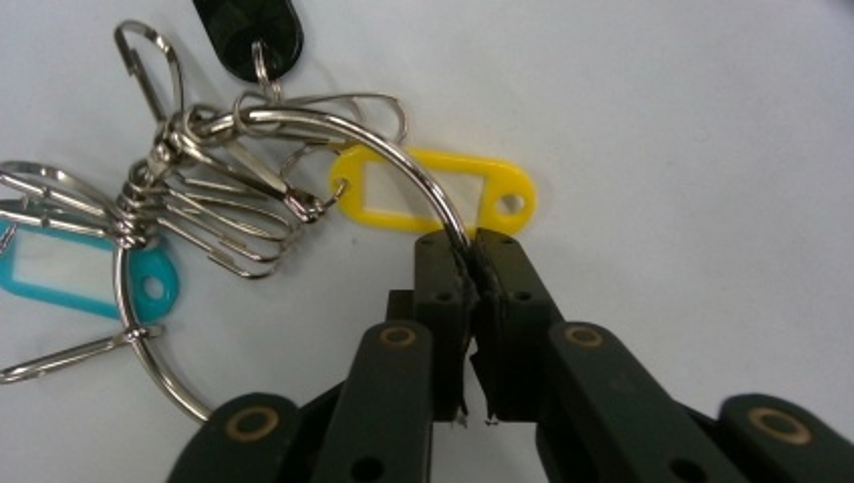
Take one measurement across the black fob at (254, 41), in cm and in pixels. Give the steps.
Real size ≈ 2.2 cm
Edge pixels: (210, 41), (303, 41)
Size in pixels = 303 − 210 = 93 px
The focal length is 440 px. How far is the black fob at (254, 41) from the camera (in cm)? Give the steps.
Depth = focal length × real size ÷ size in pixels = 440 × 2.2 ÷ 93 = 10.4 cm
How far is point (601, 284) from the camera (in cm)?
11.0
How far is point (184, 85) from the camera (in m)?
0.109
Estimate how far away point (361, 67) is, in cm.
10.7
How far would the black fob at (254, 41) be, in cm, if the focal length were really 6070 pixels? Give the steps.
Depth = focal length × real size ÷ size in pixels = 6070 × 2.2 ÷ 93 = 143.6 cm
